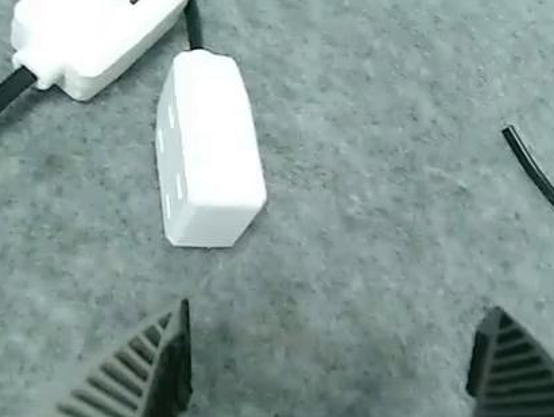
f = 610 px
camera distance: the spare outlet block seen at (210,154) less than the table seen at (392,95)? Write 1 for yes and 0 for no.
1

Distance of point (537,103) relative to the table seen at (392,95)? A rough figure will do.
9 cm.

How far does point (213,178) lie from the point of view of this shot? A rough figure will do.
15 cm.

How much distance separates the camera from point (506,68)? A rough figure will do.
30 cm.

Now find how far point (213,178) is from point (38,192). A rough figure will do.
5 cm.

Quick check: how far is point (506,68) from the spare outlet block seen at (210,154)? A rough figure will do.
20 cm.

How far into the scene is point (542,141), counting from the camera? A rough figure will do.
29 cm.

